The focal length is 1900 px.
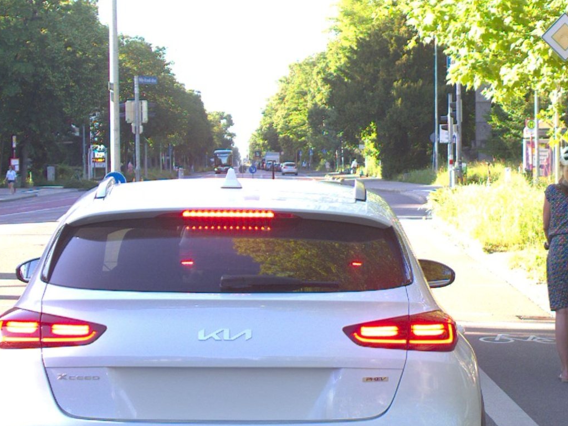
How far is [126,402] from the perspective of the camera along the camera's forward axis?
6.05m

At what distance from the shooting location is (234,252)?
640 centimetres

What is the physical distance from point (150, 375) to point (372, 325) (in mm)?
743

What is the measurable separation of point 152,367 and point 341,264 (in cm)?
80

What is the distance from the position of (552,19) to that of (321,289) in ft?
61.1

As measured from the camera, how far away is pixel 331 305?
6.20 m

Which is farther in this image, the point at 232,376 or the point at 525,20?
the point at 525,20

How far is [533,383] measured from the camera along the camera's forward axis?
45.1ft

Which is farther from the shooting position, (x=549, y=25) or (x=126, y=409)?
(x=549, y=25)

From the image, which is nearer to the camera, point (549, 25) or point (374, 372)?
point (374, 372)

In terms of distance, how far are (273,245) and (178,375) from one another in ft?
2.07

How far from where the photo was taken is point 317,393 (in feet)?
19.8

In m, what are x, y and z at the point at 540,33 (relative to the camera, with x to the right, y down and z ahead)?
(3.55, -2.47, 26.19)

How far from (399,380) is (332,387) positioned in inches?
8.8

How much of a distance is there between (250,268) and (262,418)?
1.61ft

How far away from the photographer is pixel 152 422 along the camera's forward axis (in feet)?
20.1

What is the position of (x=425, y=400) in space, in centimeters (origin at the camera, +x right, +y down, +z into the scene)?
(46, 61, 621)

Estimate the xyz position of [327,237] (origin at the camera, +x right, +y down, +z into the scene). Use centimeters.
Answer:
(15, 8, 652)

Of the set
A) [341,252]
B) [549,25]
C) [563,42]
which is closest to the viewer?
[341,252]

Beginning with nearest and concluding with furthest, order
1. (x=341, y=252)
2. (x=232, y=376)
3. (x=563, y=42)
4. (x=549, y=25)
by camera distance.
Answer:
(x=232, y=376) → (x=341, y=252) → (x=563, y=42) → (x=549, y=25)

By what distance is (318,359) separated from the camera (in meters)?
6.14

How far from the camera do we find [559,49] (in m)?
22.9

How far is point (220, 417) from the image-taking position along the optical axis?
6.10 m
